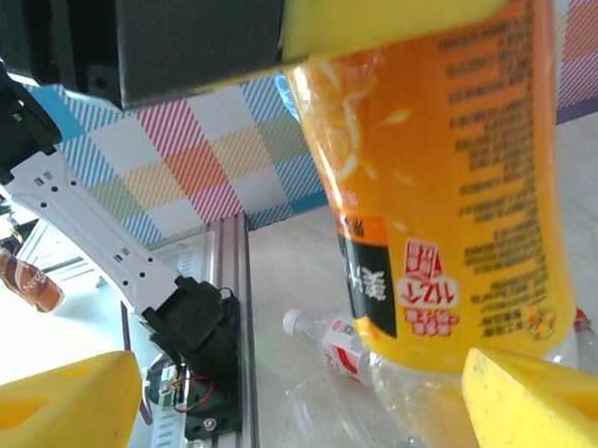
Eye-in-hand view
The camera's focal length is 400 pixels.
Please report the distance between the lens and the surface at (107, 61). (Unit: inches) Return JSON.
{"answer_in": 3.2}
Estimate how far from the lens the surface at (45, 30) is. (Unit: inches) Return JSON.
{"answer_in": 3.2}
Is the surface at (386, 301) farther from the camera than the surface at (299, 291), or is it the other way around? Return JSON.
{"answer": "surface at (299, 291)"}
